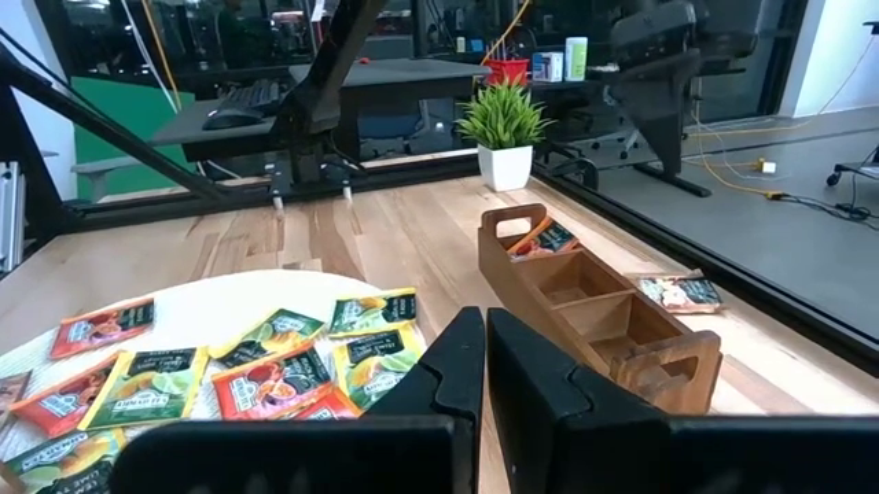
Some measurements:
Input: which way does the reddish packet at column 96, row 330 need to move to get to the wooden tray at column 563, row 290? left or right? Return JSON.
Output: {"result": "right"}
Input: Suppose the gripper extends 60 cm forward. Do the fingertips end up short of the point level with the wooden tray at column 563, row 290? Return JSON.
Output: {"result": false}
